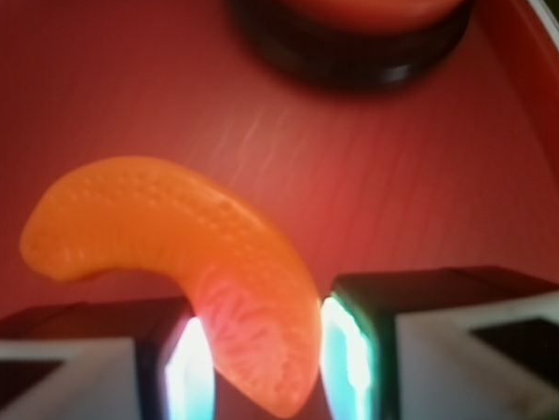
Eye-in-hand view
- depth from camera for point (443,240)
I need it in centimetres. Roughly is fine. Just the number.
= 10
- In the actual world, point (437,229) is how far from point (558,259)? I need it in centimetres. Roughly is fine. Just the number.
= 5
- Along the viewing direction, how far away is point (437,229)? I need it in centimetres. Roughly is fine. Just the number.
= 10
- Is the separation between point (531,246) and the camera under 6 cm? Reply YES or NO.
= NO
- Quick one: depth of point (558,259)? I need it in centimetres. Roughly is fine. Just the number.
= 11
